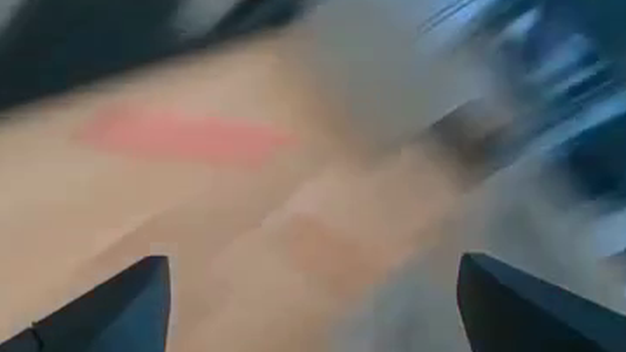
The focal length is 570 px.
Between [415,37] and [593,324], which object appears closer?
[593,324]

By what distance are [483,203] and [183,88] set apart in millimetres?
338

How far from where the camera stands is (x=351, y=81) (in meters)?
0.606

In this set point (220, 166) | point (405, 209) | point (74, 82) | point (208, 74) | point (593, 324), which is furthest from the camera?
point (405, 209)

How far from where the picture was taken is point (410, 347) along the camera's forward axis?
17.56 inches

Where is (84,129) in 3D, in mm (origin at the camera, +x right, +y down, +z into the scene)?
(-156, -31, 373)

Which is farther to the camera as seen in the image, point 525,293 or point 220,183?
point 220,183

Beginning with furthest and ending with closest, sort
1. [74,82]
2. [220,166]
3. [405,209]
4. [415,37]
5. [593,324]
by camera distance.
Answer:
1. [415,37]
2. [405,209]
3. [220,166]
4. [74,82]
5. [593,324]

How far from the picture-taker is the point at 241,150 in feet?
1.482

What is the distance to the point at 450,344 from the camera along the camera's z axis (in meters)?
0.476

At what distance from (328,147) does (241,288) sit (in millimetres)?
185

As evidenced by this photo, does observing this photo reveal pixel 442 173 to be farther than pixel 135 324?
Yes

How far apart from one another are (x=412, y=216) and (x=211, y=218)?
0.722 feet

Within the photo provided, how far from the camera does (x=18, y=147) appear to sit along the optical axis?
33.6 cm

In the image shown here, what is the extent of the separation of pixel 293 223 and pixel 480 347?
34.8 cm

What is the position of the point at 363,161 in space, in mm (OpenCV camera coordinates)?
(47, -14, 544)

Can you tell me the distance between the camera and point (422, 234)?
0.539 metres

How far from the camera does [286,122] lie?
1.658 feet

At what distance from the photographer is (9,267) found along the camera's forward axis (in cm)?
29.6

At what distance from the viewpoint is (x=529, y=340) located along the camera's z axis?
0.280ft

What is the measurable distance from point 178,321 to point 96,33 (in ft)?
0.747

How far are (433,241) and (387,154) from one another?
0.320ft

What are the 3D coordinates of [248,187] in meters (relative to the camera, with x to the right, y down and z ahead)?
(-0.051, 0.009, 0.436)
